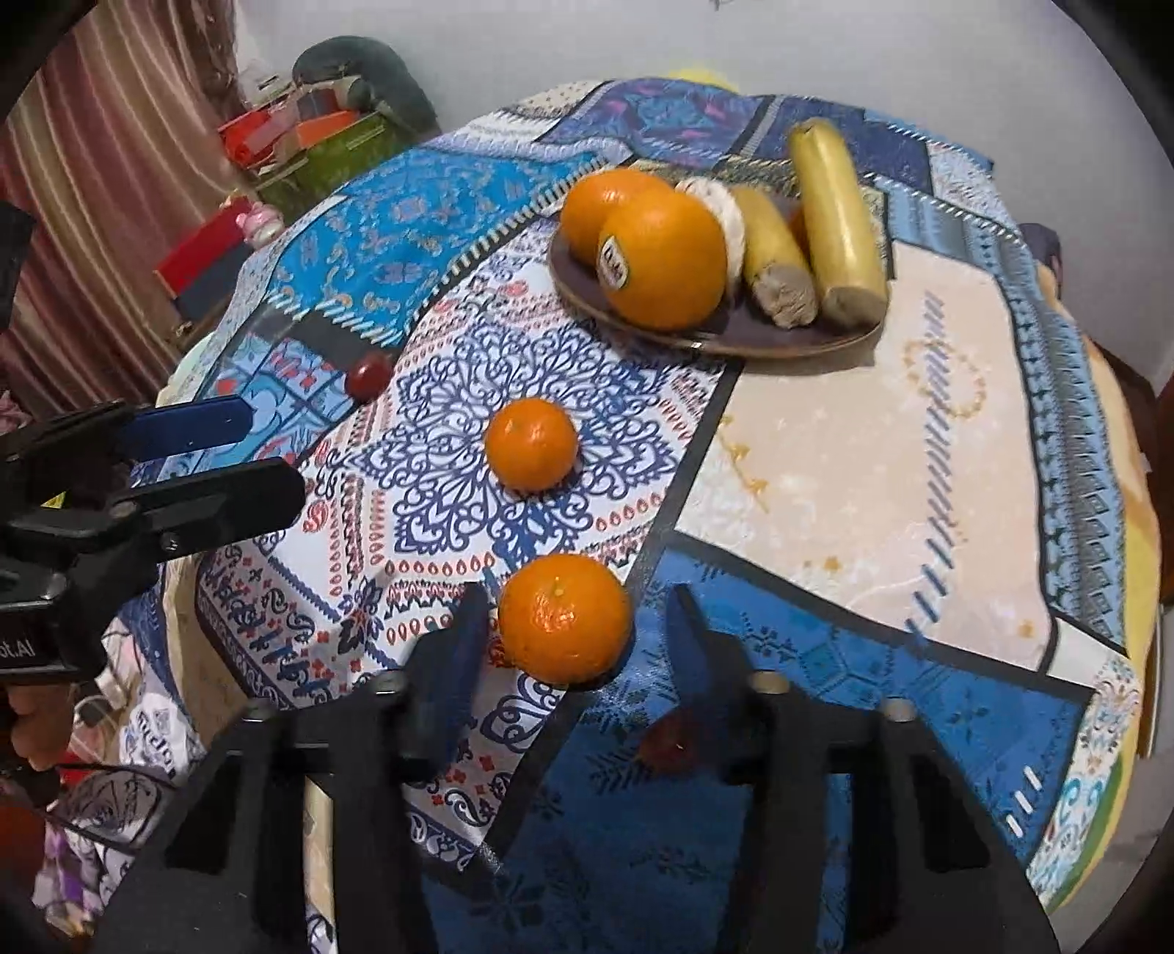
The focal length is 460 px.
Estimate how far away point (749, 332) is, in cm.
18.3
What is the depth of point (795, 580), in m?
0.13
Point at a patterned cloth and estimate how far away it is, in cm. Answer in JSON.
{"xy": [866, 470], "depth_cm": 15.0}
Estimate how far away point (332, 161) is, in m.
0.98
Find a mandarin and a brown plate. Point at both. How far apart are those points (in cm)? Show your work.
Mandarin: at (530, 445), depth ~ 15.1 cm
Brown plate: at (800, 346), depth ~ 16.6 cm
Difference across the image ~ 11.7 cm
Depth difference = 16.6 - 15.1 = 1.5 cm
Total distance = sqrt(difference across the image**2 + depth difference**2) = sqrt(11.7**2 + 1.5**2) = 11.8 cm
